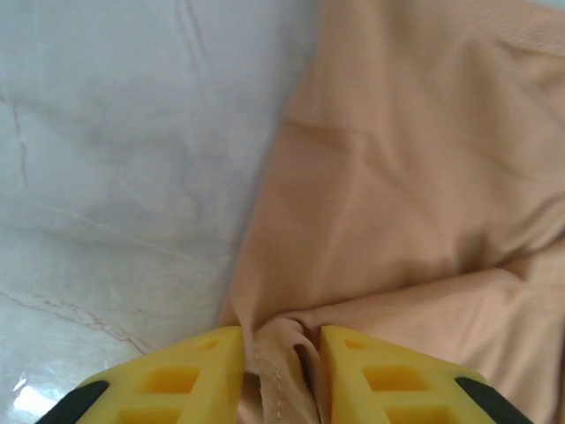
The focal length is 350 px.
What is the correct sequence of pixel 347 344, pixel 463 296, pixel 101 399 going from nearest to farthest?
pixel 101 399
pixel 347 344
pixel 463 296

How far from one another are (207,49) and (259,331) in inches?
2.75

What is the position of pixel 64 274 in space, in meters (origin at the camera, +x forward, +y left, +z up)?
(0.078, 0.048, -0.014)

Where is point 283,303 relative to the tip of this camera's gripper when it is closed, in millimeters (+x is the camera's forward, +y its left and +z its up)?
(0, -1, 11)

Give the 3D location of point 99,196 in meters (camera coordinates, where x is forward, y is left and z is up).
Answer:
(0.076, 0.040, 0.004)

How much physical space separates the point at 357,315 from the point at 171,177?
0.062 meters

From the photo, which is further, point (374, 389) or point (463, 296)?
point (463, 296)

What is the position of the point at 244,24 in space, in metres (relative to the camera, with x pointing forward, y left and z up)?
(0.078, 0.007, 0.043)

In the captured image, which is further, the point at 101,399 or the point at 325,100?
the point at 325,100

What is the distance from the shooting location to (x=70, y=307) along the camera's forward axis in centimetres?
8.0

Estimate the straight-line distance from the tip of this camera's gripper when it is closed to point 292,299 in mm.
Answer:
12

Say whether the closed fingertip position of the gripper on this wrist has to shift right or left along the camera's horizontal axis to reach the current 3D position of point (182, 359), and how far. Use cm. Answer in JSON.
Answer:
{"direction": "left", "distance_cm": 2.1}

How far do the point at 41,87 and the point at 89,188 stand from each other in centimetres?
2.2

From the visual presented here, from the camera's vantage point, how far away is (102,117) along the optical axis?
0.073 meters

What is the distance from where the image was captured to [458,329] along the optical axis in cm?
11.0

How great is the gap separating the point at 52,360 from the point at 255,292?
0.051 metres

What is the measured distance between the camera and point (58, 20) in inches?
2.65

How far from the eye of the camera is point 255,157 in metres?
0.085

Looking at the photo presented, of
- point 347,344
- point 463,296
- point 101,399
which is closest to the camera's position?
point 101,399

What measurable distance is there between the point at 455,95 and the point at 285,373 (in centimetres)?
8.9

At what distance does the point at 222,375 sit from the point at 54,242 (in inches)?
1.84

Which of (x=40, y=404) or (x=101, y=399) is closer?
(x=101, y=399)

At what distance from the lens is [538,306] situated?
0.119 m

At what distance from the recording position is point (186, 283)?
8.7 centimetres

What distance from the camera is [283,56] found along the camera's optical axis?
82 millimetres

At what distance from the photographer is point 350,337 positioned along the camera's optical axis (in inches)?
3.18

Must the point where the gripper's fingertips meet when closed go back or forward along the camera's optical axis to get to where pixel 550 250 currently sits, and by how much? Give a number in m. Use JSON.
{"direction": "forward", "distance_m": 0.021}
